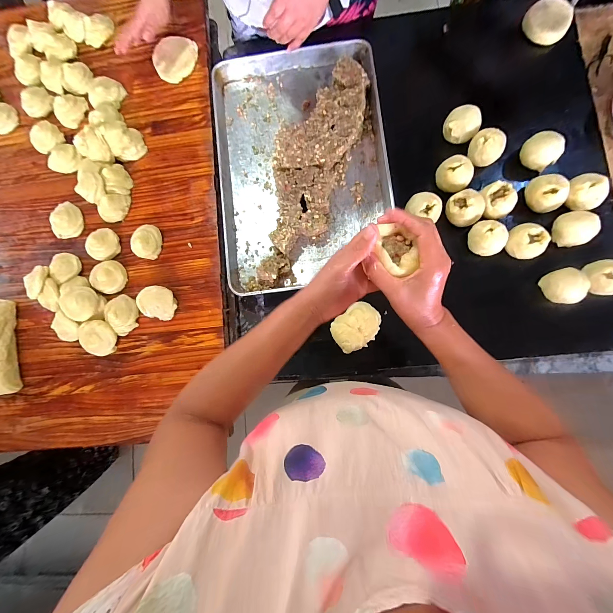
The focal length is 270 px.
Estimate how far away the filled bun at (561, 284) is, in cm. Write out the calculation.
Edges: (538, 286), (590, 286)
Real span ~ 11.5 cm
Apparent span = 590 - 538 = 52 px
Depth = focal length * real span / apparent span = 270 * 11.5 / 52 = 59.7 cm
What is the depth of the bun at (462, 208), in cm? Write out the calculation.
Edges: (445, 208), (485, 208)
Real span ~ 9.2 cm
Apparent span = 485 - 445 = 40 px
Depth = focal length * real span / apparent span = 270 * 9.2 / 40 = 62.1 cm
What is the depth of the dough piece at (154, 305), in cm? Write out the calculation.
Edges: (136, 303), (177, 303)
Real span ~ 9.7 cm
Apparent span = 177 - 136 = 41 px
Depth = focal length * real span / apparent span = 270 * 9.7 / 41 = 63.9 cm
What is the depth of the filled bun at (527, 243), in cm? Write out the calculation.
Edges: (507, 241), (550, 241)
Real span ~ 9.8 cm
Apparent span = 550 - 507 = 43 px
Depth = focal length * real span / apparent span = 270 * 9.8 / 43 = 61.5 cm
